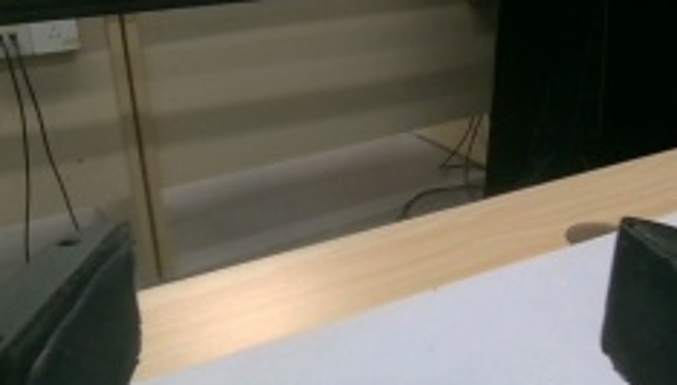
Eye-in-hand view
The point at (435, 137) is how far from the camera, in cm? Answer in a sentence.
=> The camera sees the point at (435, 137) at a depth of 238.9 cm.
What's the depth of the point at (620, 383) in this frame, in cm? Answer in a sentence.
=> In this image, the depth of the point at (620, 383) is roughly 26.4 cm.
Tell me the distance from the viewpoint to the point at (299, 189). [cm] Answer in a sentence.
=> The distance between the lens and the point at (299, 189) is 203.8 cm.
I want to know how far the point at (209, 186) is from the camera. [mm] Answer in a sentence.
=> In camera coordinates, the point at (209, 186) has a depth of 2052 mm.
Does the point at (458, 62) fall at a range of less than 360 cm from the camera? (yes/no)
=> yes
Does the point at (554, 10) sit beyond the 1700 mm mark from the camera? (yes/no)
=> no
